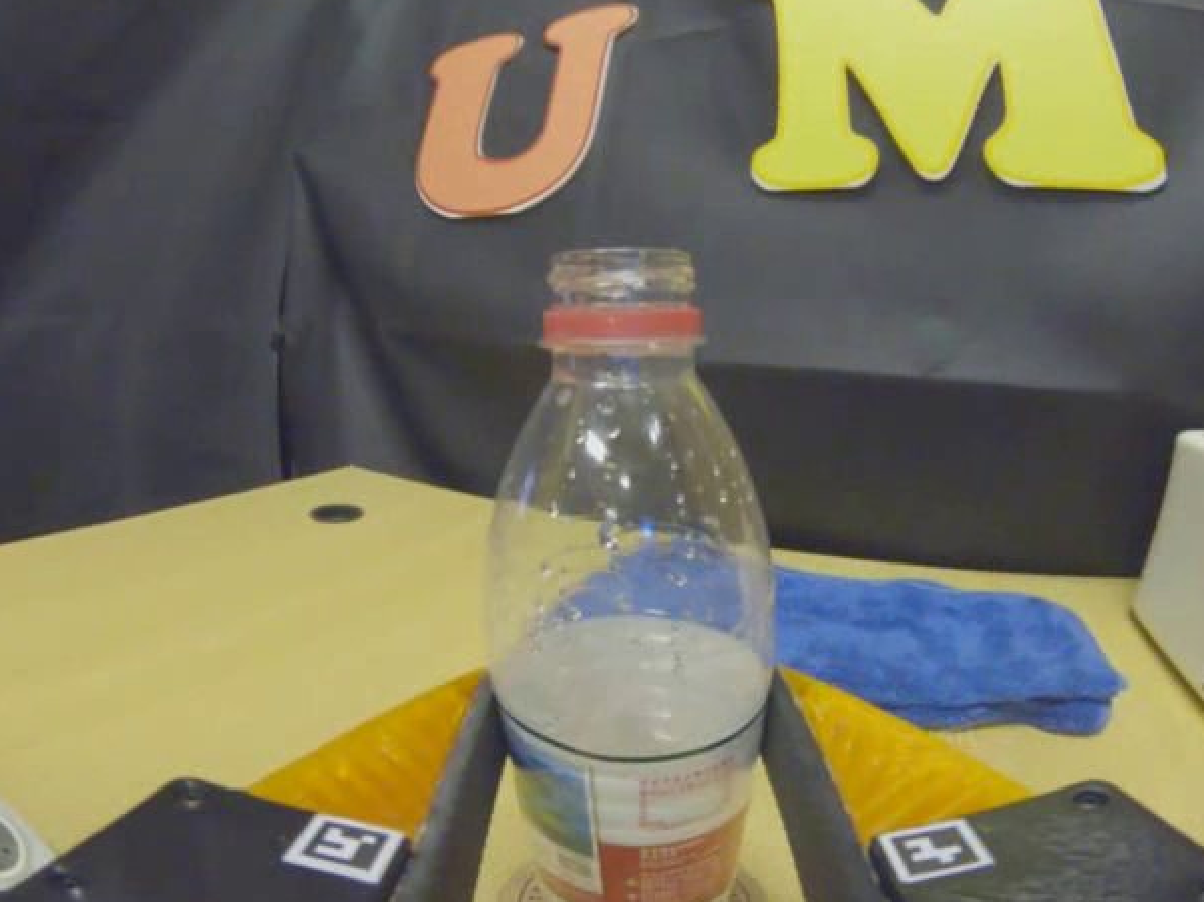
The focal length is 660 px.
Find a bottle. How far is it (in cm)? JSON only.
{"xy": [626, 533], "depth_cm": 11.0}
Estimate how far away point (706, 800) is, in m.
0.113
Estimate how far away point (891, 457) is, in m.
0.559
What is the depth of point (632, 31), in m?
0.606
